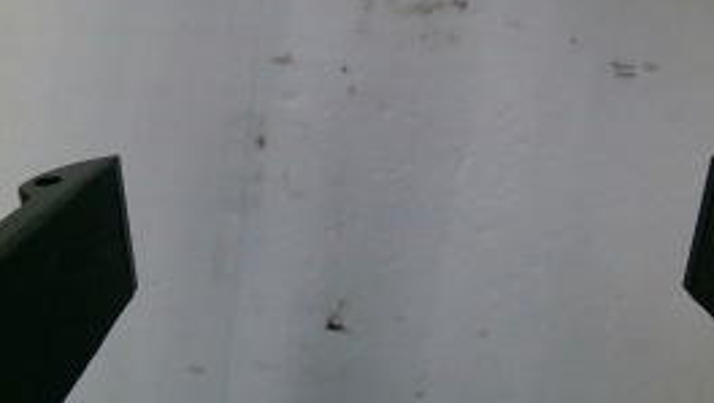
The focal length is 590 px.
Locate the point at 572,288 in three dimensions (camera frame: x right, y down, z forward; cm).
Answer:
(8.1, 3.3, 22.4)

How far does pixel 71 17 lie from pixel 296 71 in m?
0.089

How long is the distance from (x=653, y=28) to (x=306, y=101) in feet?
0.426

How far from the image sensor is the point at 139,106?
222 millimetres

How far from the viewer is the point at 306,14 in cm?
21.5

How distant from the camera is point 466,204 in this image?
22.2 centimetres

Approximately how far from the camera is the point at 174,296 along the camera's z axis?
231 mm

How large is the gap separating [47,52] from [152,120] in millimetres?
49

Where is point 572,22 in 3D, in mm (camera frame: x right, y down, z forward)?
(79, -65, 211)

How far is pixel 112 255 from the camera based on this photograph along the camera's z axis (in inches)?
3.69

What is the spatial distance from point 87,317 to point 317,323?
149 mm

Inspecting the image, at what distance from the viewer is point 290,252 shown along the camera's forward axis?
0.227 m

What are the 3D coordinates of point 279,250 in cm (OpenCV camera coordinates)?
(-3.0, 1.8, 22.7)

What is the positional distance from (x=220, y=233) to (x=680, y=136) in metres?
0.176

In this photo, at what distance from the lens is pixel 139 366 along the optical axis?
23.6 centimetres

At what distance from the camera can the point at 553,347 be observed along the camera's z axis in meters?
0.228

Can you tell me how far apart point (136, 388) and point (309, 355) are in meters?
0.071

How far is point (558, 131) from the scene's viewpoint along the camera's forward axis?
217 mm
